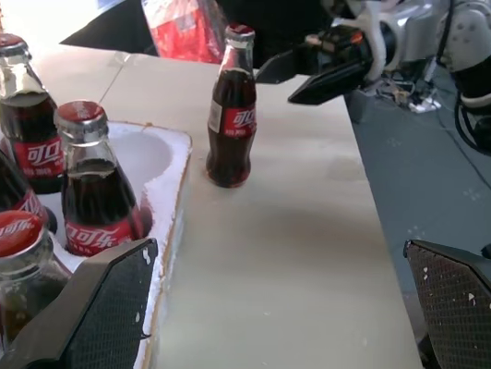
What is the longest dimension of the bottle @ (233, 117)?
~17.3 cm
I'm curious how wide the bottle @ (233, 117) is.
~4.6 cm
